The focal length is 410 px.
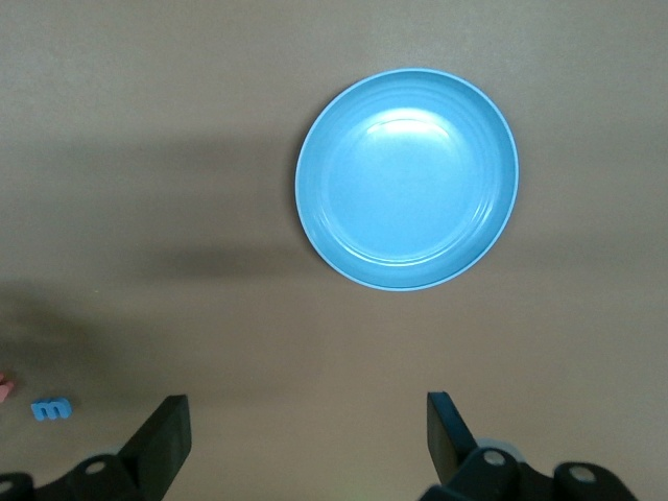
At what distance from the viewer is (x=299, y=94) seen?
1.146ft

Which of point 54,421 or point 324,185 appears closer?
point 324,185

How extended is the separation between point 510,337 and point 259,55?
37.7cm

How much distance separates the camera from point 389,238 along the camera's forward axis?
390mm

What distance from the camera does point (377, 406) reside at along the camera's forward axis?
46.6cm

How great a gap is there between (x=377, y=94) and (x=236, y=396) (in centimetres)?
35.1

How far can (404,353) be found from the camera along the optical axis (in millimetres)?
442

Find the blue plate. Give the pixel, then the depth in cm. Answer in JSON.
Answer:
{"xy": [407, 179], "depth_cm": 37.1}

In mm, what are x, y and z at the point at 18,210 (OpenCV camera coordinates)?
(-300, -40, 377)

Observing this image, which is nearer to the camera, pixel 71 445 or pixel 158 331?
pixel 158 331

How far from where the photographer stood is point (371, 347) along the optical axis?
43.8cm

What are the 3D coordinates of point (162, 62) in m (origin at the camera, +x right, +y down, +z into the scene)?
(-0.147, -0.161, 0.338)

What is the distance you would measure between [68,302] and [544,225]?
48.7 cm

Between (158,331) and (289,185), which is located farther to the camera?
(158,331)

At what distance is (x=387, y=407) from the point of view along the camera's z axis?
1.532 ft

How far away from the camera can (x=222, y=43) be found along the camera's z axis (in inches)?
13.17

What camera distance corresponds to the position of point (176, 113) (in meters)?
0.352

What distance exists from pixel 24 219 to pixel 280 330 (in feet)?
0.877
